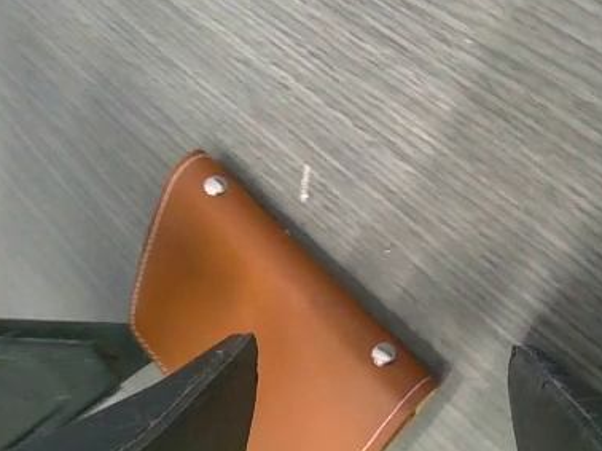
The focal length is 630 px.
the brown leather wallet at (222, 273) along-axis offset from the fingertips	4 centimetres
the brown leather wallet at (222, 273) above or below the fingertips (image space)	Above
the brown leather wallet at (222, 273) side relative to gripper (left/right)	Left
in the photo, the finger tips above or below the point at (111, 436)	Above
